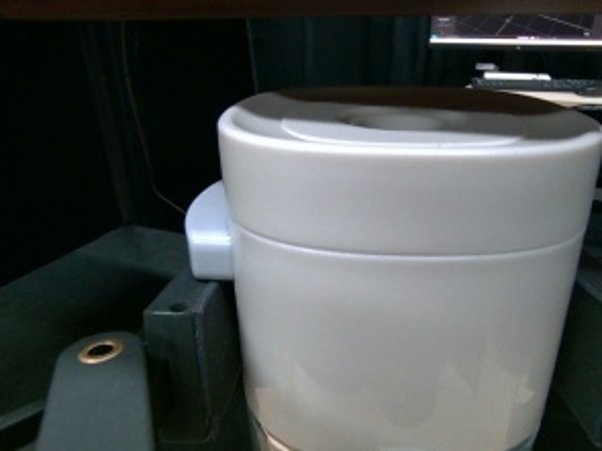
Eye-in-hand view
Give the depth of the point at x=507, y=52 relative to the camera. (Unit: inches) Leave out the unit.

58.6

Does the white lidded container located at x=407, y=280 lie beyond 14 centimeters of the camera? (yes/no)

no

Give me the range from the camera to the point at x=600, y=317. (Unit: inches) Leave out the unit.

2.6

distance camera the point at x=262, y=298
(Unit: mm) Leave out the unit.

69

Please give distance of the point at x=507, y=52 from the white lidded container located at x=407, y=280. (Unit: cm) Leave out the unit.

171.3

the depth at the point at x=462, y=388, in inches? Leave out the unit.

2.5

